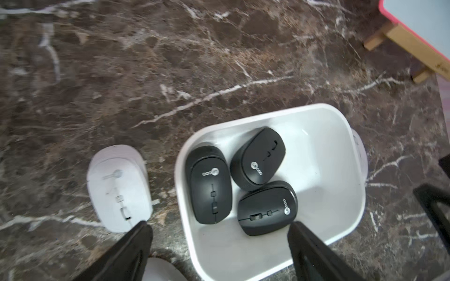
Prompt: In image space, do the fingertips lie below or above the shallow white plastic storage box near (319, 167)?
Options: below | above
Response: below

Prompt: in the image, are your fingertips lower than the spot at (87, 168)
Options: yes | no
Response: yes

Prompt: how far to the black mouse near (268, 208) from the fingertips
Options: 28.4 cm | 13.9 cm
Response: 13.9 cm

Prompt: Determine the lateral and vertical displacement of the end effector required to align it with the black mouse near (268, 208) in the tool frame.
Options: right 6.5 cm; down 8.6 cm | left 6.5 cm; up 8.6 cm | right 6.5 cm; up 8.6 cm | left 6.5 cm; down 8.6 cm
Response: right 6.5 cm; down 8.6 cm

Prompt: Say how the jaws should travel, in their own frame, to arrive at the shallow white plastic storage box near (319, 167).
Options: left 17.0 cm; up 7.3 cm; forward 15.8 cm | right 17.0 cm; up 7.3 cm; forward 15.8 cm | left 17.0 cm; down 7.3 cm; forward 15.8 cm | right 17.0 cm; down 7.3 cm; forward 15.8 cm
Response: right 17.0 cm; down 7.3 cm; forward 15.8 cm

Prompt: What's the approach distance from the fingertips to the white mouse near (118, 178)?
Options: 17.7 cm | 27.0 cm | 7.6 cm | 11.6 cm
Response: 7.6 cm

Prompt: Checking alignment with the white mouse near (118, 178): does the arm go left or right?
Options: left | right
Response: left

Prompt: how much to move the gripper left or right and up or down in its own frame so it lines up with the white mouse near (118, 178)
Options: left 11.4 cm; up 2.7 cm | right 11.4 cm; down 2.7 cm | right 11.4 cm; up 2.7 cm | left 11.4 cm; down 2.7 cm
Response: left 11.4 cm; down 2.7 cm

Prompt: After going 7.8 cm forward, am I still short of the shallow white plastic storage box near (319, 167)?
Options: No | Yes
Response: Yes

